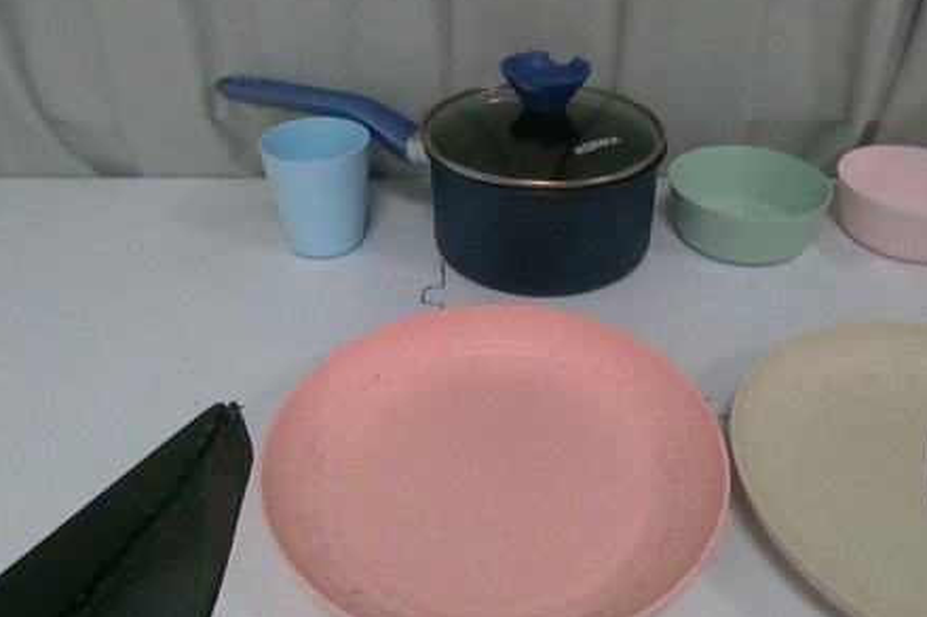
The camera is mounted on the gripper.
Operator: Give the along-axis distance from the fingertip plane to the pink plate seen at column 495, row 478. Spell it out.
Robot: twenty-four centimetres
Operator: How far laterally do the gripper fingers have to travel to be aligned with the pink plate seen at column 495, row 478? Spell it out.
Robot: one centimetre left
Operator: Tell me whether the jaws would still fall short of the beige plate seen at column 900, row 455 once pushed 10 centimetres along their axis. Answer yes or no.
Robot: yes
